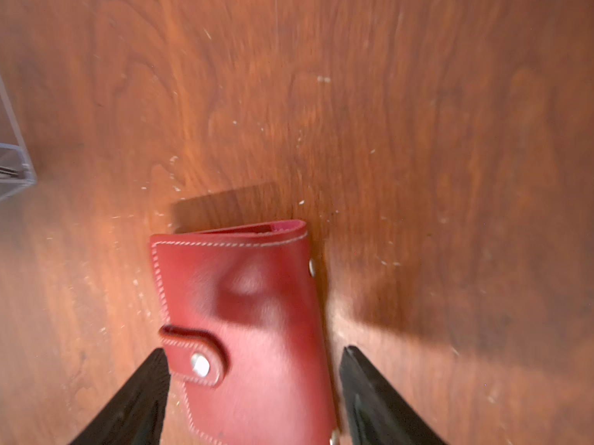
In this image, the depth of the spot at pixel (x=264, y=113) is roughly 10.3 cm.
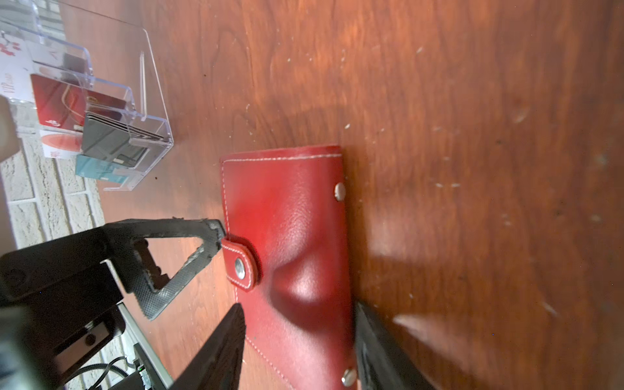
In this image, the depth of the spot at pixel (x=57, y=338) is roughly 11.0 cm.
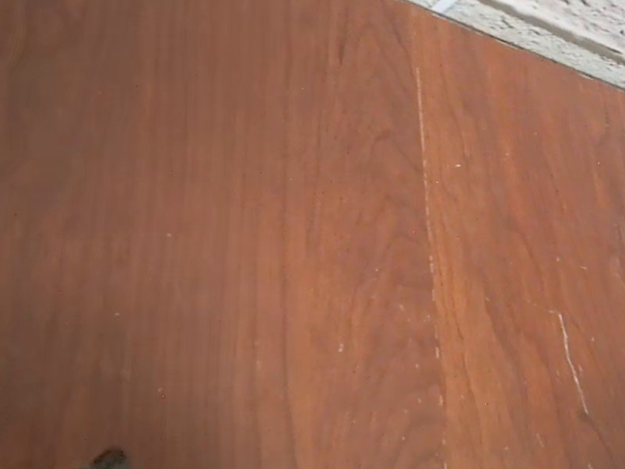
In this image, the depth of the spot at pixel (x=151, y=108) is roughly 19.9 cm.
